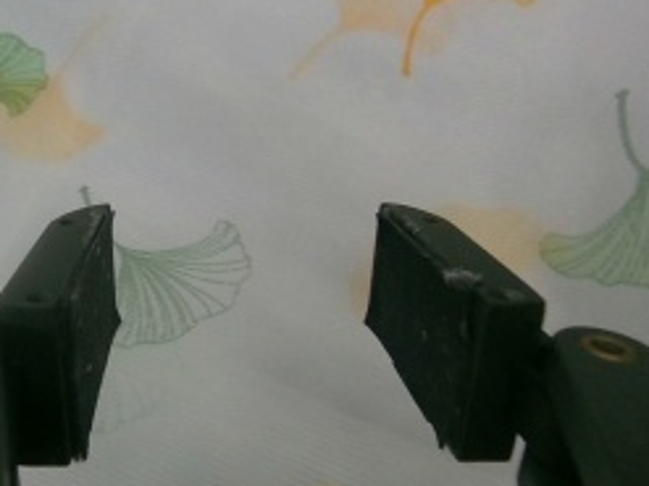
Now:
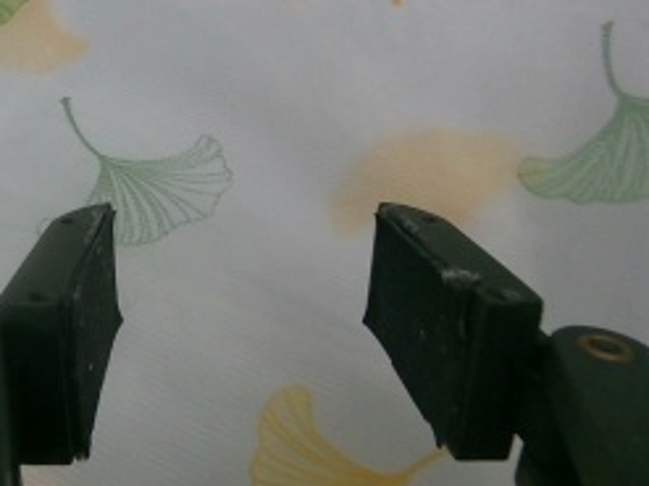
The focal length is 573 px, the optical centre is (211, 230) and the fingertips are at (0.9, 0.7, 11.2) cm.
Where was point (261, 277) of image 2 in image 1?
[283, 370]
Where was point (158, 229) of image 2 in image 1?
[181, 325]
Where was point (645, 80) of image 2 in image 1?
out of view
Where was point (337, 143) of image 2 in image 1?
[354, 224]
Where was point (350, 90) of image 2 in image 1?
[365, 167]
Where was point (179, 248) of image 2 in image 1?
[202, 344]
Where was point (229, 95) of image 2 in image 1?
[245, 178]
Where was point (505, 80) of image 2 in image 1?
[521, 153]
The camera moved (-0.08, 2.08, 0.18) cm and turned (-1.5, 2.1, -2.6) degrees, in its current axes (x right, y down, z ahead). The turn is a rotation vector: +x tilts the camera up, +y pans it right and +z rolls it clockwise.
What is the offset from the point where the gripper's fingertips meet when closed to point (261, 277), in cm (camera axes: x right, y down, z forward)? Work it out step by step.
In image 1: (283, 370)
Lens distortion: small
Corrected for the turn = (283, 370) rotated by (1.5, -2.1, 2.6) degrees = (255, 356)
Shift in y = 356 - 277 = 79 px
Pixels from centre = 356 - 230 = 126 px
Depth = (focal length · move down - pixels from centre · move ahead) / shift = (573 · 2.08 - 126 · 0.18) / 79 = (1191.84 - 22.68) / 79 = 1169.16 / 79 = 14.8 cm
Right of the camera = (x - centre x) · depth / focal length = (261 - 211) · 14.8 / 573 = 1.3 cm
Down from the camera = (y - centre y) · depth / focal length = (277 - 230) · 14.8 / 573 = 1.2 cm
From the fingertips = (right, down, depth) - fingertips = (1.3, 1.2, 14.8) - (0.9, 0.7, 11.2) = (0.4, 0.5, 3.6) cm
Between the fingers? no
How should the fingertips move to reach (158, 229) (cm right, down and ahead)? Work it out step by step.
In image 1: (181, 325)
Lens distortion: small
Corrected for the turn = (181, 325) rotated by (1.5, -2.1, 2.6) degrees = (156, 308)
Shift in y = 308 - 229 = 79 px
Pixels from centre = 308 - 230 = 78 px
Depth = (focal length · move down - pixels from centre · move ahead) / shift = (573 · 2.08 - 78 · 0.18) / 79 = (1191.84 - 14.04) / 79 = 1177.8 / 79 = 14.9 cm
Right of the camera = (x - centre x) · depth / focal length = (158 - 211) · 14.9 / 573 = -1.4 cm
Down from the camera = (y - centre y) · depth / focal length = (229 - 230) · 14.9 / 573 = 0.0 cm
From the fingertips = (right, down, depth) - fingertips = (-1.4, 0.0, 14.9) - (0.9, 0.7, 11.2) = (-2.3, -0.7, 3.7) cm
Between the fingers? no
